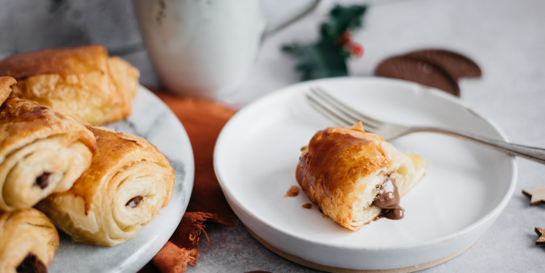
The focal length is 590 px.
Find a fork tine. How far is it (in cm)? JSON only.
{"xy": [347, 108], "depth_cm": 38.5}
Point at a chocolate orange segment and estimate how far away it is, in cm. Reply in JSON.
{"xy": [418, 73], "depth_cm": 44.8}
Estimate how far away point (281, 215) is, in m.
0.308
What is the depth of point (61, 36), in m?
0.452
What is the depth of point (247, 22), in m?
0.403
